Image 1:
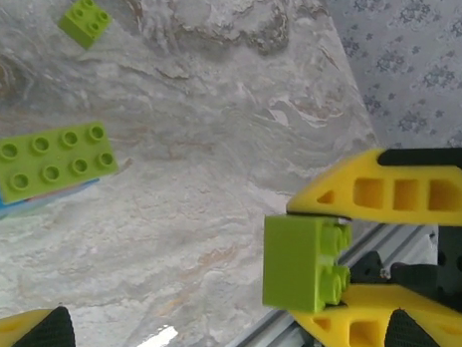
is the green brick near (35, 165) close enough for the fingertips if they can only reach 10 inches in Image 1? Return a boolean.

True

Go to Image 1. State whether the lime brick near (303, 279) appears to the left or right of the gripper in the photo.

Right

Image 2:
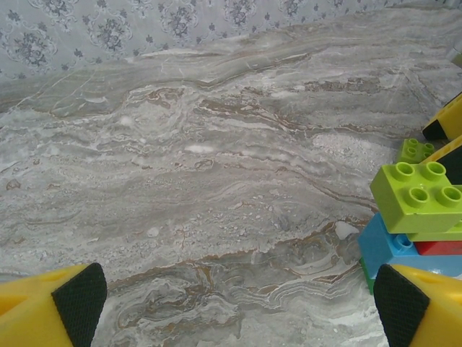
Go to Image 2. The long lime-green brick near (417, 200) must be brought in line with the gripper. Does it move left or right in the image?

Left

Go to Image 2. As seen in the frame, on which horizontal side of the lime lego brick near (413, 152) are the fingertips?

Left

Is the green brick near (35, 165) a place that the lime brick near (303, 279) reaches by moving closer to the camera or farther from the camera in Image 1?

Farther

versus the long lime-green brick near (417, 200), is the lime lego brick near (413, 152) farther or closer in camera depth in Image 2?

Farther

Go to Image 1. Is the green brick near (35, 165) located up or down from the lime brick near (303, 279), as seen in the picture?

Up

